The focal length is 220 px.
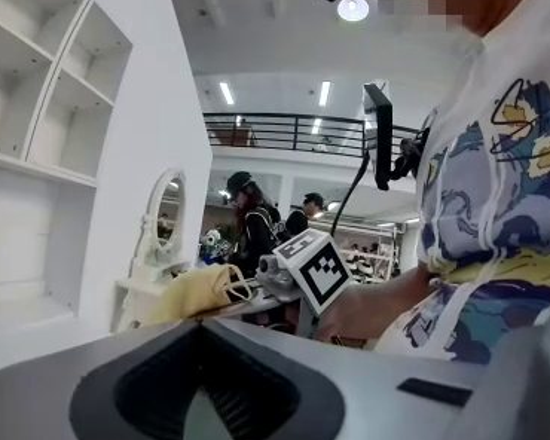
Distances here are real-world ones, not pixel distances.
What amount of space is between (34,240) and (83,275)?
26.3 cm

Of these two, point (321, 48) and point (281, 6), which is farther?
point (321, 48)

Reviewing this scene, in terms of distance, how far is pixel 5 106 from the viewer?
315 mm

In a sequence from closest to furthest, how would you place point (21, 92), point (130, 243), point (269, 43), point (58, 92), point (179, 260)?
1. point (21, 92)
2. point (58, 92)
3. point (130, 243)
4. point (179, 260)
5. point (269, 43)

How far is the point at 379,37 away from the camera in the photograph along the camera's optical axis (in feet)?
13.158

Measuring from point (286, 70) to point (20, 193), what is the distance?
5.440 metres

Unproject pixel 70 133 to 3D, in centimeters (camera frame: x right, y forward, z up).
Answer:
(-78.9, 60.8, 35.7)

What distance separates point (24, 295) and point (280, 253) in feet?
3.197

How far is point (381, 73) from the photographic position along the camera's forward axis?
4539 mm

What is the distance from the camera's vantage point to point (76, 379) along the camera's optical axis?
0.038m

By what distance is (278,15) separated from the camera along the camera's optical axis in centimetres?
382.3

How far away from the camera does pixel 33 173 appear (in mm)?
410

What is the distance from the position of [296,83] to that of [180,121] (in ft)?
14.694

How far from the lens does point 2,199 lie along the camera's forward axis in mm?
381

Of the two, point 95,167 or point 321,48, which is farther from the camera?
point 321,48

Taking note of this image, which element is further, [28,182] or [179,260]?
[179,260]

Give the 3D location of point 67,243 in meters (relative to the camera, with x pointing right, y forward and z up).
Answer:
(-0.751, 0.596, -0.099)

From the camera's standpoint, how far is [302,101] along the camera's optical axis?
5323mm

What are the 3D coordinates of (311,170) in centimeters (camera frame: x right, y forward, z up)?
(68.5, 419.4, 90.2)

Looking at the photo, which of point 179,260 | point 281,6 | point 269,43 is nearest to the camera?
point 179,260

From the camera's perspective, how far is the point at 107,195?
92.1 cm

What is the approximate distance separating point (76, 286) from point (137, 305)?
0.718 m

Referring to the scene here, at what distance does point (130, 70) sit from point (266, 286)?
935 mm
